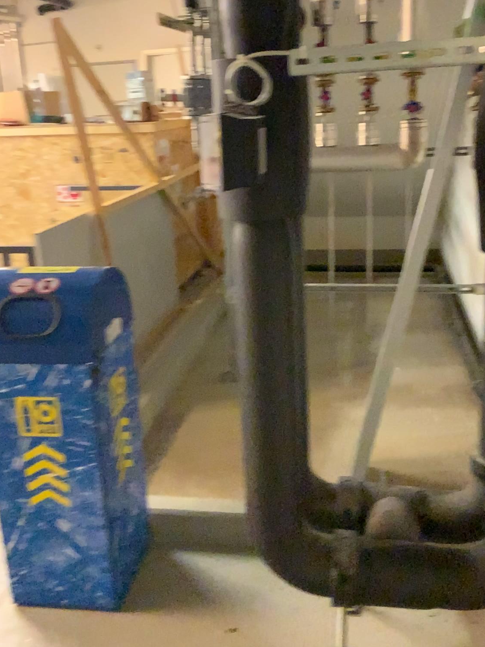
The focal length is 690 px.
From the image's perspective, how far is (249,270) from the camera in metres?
1.62

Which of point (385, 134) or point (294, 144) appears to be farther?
point (385, 134)

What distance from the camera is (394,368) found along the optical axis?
3.83 m

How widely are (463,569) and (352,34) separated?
3067 millimetres

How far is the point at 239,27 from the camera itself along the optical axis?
142cm

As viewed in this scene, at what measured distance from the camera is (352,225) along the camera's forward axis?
3.63 meters

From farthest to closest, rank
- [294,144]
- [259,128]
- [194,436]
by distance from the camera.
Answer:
[194,436]
[294,144]
[259,128]

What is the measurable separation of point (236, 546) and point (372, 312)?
5.90 feet

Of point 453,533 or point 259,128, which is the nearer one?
point 259,128

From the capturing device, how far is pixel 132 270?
14.2 feet

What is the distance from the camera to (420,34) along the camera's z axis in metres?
3.73

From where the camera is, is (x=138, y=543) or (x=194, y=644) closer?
(x=194, y=644)

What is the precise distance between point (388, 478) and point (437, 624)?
0.72 meters

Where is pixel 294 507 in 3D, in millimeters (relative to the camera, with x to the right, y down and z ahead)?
(138, 484, 1851)

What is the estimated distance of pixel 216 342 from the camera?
4458mm

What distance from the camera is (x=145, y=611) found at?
2261 millimetres

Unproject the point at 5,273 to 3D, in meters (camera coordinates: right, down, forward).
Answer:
(-0.71, -0.15, 2.10)

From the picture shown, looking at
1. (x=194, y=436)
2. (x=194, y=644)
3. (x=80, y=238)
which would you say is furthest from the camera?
(x=80, y=238)

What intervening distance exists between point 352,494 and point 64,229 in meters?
2.19

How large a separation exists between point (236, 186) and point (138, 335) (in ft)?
9.80

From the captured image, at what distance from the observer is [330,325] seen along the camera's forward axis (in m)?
3.99

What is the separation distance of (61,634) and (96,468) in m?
0.52

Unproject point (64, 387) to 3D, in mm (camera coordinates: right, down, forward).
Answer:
(-521, 186, 2060)
